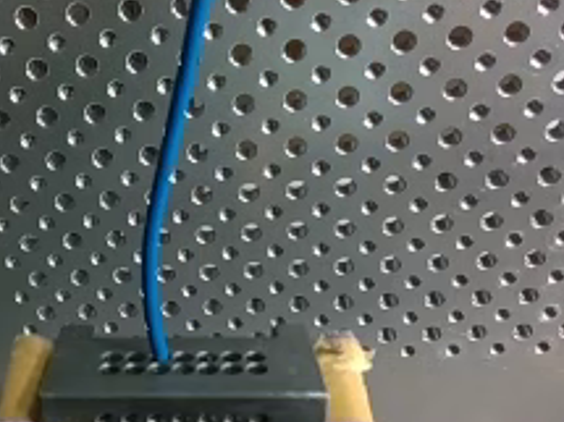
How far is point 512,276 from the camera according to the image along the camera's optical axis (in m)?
0.364

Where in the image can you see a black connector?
[182, 373]

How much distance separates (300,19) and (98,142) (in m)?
0.094

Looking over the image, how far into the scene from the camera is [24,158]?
1.050 feet

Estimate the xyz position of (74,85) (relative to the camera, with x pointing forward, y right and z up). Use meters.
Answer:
(0.306, -0.081, 0.050)

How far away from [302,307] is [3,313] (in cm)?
14.1

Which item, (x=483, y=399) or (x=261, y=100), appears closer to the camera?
(x=261, y=100)

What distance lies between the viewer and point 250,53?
0.304 m

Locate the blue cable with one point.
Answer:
(174, 150)

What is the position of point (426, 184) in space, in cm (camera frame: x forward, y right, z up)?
(33.6, 5.8, 1.0)

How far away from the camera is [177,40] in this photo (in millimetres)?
299

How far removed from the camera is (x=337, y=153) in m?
0.327

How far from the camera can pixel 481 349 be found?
0.381m

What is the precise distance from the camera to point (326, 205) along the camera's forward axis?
13.49 inches

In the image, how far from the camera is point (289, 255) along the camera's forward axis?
35.1 cm

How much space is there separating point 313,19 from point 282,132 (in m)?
0.046

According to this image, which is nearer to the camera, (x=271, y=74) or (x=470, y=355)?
(x=271, y=74)

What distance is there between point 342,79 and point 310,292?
0.333ft
